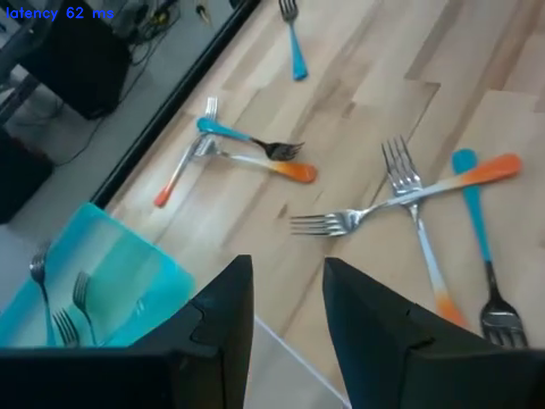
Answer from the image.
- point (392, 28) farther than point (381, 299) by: 38.9cm
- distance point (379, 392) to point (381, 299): 1.8cm
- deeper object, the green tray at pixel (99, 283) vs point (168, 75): point (168, 75)
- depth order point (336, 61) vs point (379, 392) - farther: point (336, 61)
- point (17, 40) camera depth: 215.3cm
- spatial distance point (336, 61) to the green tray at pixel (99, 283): 41.9cm
